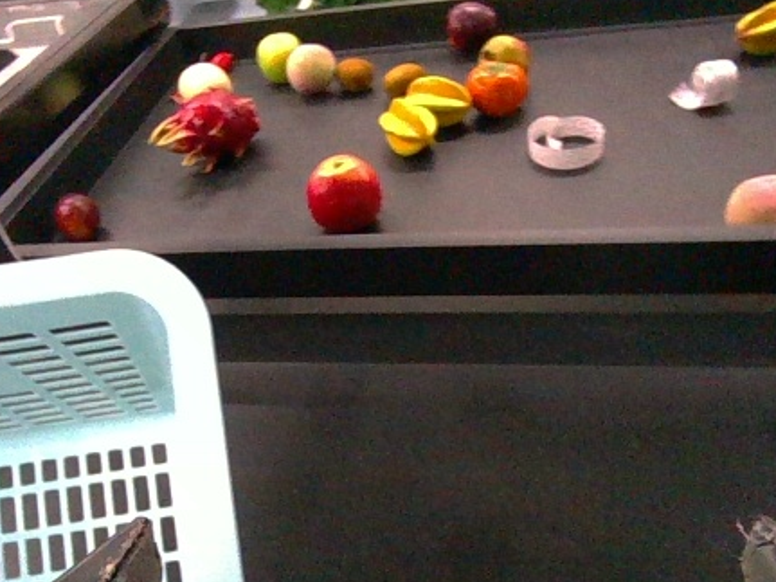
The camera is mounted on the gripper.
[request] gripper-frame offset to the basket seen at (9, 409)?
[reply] left 217 millimetres; down 150 millimetres; forward 263 millimetres
